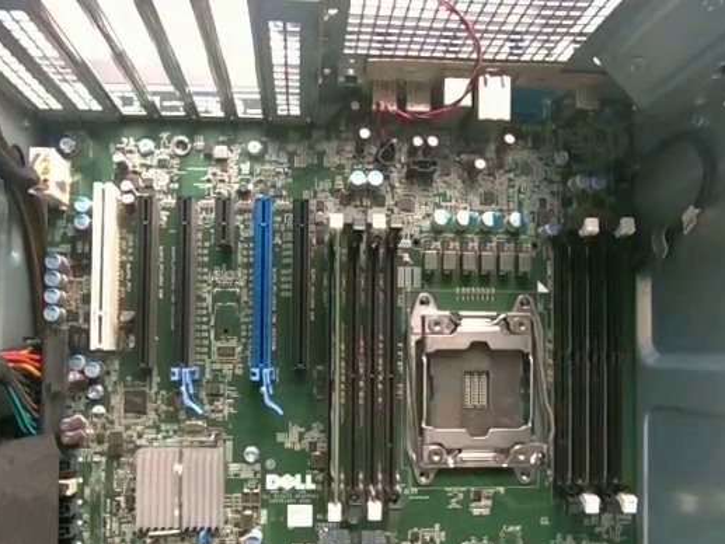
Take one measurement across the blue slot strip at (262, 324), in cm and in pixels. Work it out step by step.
Physical span ~ 10.8 cm
Edge pixels: (256, 199), (266, 405)
Span in the image = sqrt((266 - 256)**2 + (405 - 199)**2) = 206 px
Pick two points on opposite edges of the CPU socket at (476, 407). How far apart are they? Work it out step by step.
Physical span ~ 8.4 cm
Edge pixels: (475, 312), (477, 468)
Span in the image = sqrt((477 - 475)**2 + (468 - 312)**2) = 156 px
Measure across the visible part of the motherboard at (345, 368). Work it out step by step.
Physical span ~ 30.5 cm
Edge pixels: (68, 372), (629, 364)
Span in the image = sqrt((629 - 68)**2 + (372 - 364)**2) = 561 px
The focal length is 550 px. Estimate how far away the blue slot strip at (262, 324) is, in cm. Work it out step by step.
Distance = focal length * physical span / span in the image = 550 * 10.8 / 206 = 28.8 cm
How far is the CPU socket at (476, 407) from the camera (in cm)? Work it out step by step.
Distance = focal length * physical span / span in the image = 550 * 8.4 / 156 = 29.6 cm
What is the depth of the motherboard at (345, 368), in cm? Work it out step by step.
Distance = focal length * physical span / span in the image = 550 * 30.5 / 561 = 29.9 cm
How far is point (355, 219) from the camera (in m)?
0.28
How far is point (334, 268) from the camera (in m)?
0.30
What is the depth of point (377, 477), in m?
0.30
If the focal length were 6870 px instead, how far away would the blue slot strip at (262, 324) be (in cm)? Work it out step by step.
Distance = focal length * physical span / span in the image = 6870 * 10.8 / 206 = 360.2 cm
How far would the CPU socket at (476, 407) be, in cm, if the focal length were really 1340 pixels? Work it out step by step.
Distance = focal length * physical span / span in the image = 1340 * 8.4 / 156 = 72.2 cm
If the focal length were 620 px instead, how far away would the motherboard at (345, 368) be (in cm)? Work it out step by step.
Distance = focal length * physical span / span in the image = 620 * 30.5 / 561 = 33.7 cm
